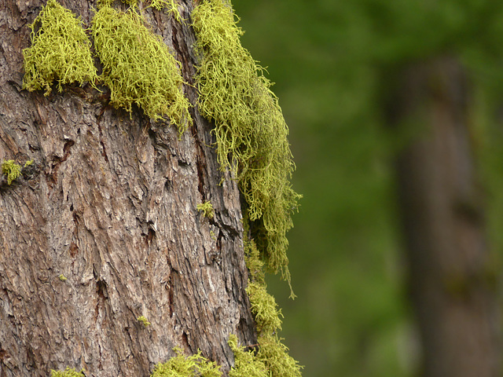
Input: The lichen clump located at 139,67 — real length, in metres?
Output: 0.140m
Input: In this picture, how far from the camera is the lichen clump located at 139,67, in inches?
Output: 26.0in
